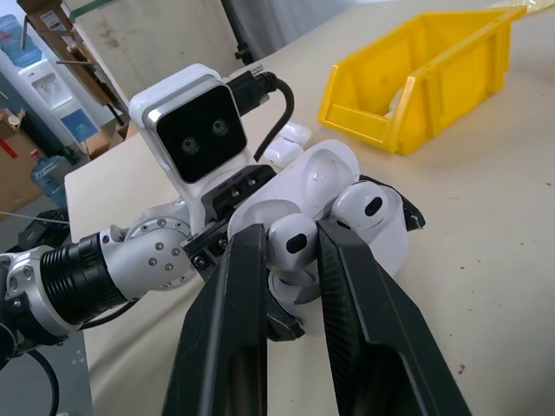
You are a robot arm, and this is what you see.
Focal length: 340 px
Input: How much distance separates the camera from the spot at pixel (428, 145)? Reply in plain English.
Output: Relative to the camera, the spot at pixel (428, 145) sits at a depth of 0.327 metres.
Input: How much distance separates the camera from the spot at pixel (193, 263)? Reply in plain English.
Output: Relative to the camera, the spot at pixel (193, 263) sits at a depth of 0.160 metres.
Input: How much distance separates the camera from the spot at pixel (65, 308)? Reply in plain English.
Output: Relative to the camera, the spot at pixel (65, 308) sits at a depth of 0.222 metres.
